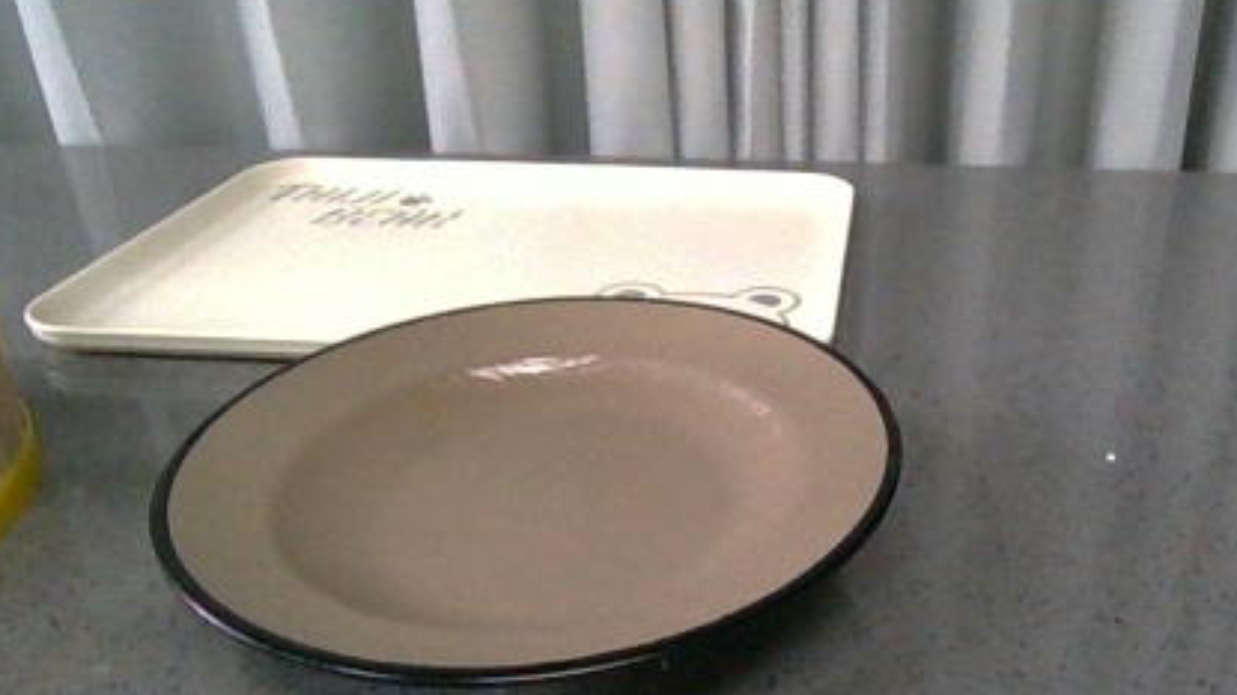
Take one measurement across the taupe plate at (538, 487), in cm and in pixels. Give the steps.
Physical size ≈ 21.6 cm
Edges: (152, 529), (899, 451)
Apparent size = √((899 - 152)² + (529 - 451)²) = 751 px
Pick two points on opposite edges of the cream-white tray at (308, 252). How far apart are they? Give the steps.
Physical size ≈ 38.3 cm
Edges: (102, 258), (842, 258)
Apparent size = 842 - 102 = 740 px
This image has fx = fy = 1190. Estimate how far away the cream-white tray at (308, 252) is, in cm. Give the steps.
Depth = focal length · physical size / apparent size = 1190 · 38.3 / 740 = 61.6 cm
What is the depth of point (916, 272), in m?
0.635
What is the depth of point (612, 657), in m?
0.289
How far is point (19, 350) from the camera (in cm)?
55.0
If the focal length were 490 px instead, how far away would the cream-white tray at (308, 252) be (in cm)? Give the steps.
Depth = focal length · physical size / apparent size = 490 · 38.3 / 740 = 25.4 cm
